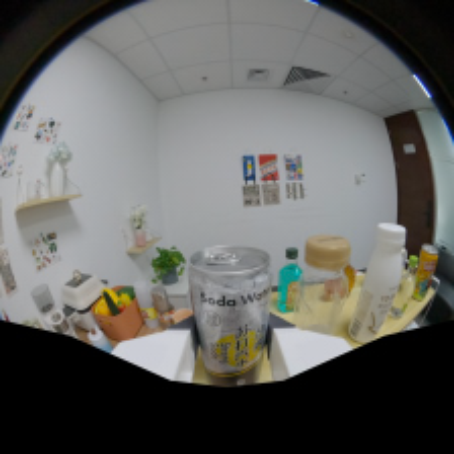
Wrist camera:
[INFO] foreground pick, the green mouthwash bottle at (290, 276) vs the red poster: green mouthwash bottle
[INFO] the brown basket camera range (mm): 508
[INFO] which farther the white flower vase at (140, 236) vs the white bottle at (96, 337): white flower vase
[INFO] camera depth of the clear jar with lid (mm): 117
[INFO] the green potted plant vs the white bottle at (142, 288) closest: white bottle
